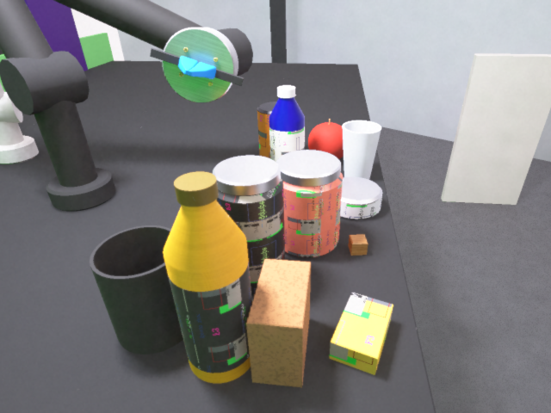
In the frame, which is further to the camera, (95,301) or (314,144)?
(314,144)

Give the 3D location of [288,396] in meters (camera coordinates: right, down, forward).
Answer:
(0.012, 0.167, 0.327)

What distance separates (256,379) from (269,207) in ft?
0.526

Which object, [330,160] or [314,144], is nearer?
[330,160]

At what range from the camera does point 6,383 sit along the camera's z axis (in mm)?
352

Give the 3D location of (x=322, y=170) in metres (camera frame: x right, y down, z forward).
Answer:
(0.056, -0.042, 0.435)

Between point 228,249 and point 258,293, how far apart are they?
2.64 inches

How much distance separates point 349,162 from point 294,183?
0.244 m

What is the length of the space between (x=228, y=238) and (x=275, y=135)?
38.4 cm

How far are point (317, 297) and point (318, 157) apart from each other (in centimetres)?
17.2

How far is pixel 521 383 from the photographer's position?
108.8 cm

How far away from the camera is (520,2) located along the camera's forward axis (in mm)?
2161

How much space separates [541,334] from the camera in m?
1.234

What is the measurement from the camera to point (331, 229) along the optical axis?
469mm

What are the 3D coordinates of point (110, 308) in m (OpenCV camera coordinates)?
(-0.150, 0.093, 0.348)

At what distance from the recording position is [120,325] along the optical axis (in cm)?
35.5

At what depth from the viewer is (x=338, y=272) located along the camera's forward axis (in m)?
0.462

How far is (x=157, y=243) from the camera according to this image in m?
0.396

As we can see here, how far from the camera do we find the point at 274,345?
1.009 feet

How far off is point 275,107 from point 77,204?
0.351 metres
